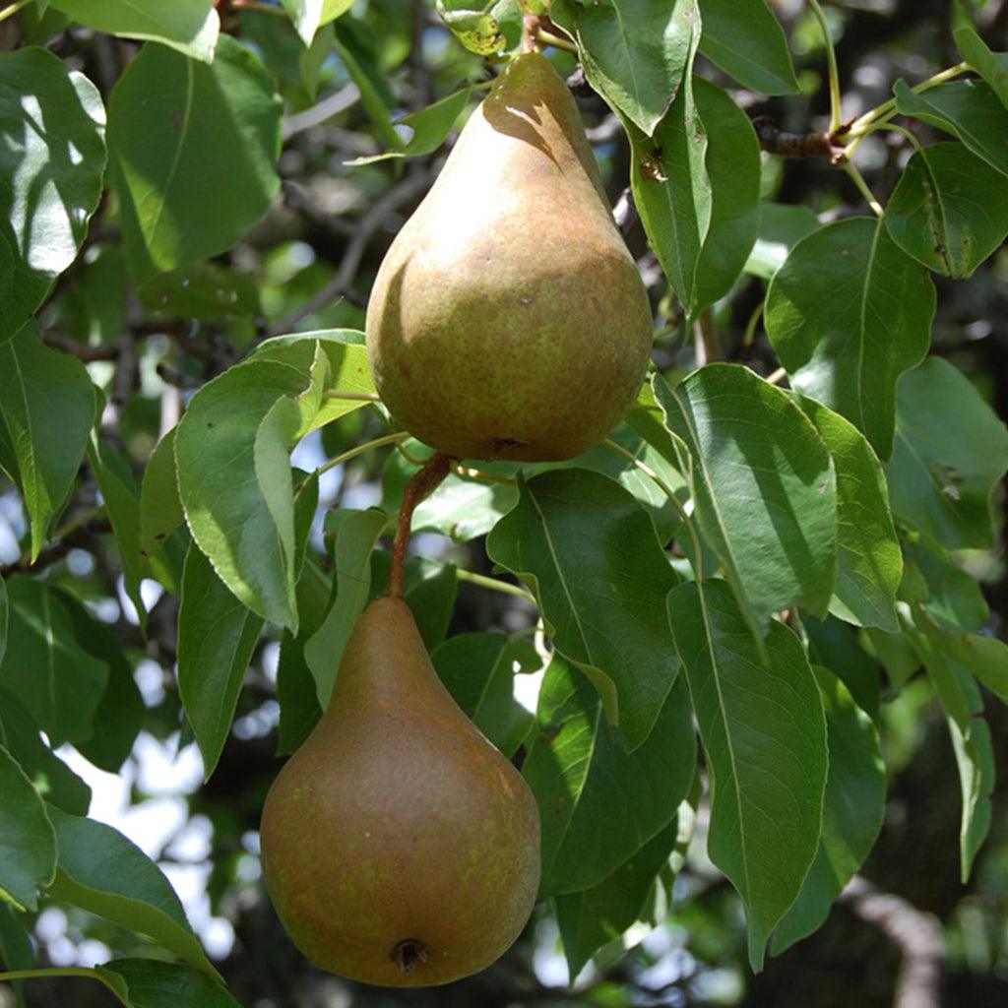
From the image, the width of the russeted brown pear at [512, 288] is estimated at 3 inches.
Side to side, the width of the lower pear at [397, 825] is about 3 inches.
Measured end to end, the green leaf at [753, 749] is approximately 4 inches.
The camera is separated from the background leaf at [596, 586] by 25 inches.
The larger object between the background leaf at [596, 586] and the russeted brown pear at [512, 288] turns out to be the russeted brown pear.
